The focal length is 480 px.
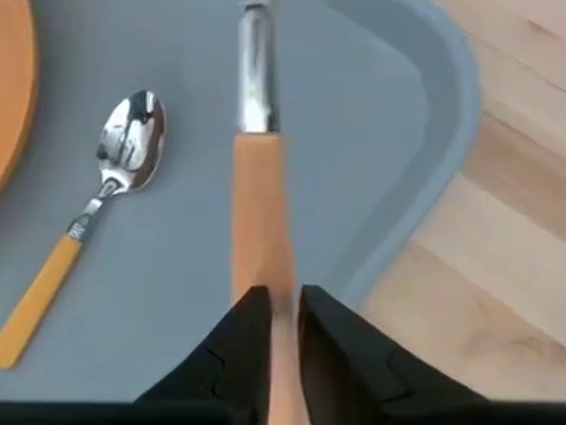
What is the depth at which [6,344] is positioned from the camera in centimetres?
28.0

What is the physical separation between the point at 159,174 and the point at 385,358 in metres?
0.236

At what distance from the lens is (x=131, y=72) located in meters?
0.292

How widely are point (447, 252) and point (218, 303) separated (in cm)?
13.0

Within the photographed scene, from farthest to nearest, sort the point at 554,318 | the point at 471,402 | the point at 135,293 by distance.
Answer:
the point at 135,293
the point at 554,318
the point at 471,402

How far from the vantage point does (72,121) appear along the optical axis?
0.293m

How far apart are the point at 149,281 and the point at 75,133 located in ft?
0.346

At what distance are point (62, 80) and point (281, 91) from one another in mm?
142

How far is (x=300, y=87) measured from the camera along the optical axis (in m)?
0.281

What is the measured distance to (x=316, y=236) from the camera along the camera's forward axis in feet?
0.895

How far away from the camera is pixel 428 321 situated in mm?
264

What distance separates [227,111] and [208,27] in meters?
0.054

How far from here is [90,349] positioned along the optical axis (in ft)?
0.920

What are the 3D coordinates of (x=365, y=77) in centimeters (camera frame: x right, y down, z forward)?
(4.5, -7.6, 27.7)

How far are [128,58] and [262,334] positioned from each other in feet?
0.846

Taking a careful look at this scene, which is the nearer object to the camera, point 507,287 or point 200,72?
point 507,287

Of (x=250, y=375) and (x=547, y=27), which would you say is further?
(x=547, y=27)

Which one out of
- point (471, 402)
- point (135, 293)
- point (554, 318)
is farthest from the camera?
point (135, 293)

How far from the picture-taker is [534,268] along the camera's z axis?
261mm

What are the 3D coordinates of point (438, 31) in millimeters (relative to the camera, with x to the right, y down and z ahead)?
(80, -93, 258)

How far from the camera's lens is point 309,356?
0.307 ft

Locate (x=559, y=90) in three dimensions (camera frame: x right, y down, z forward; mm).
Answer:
(145, -64, 268)
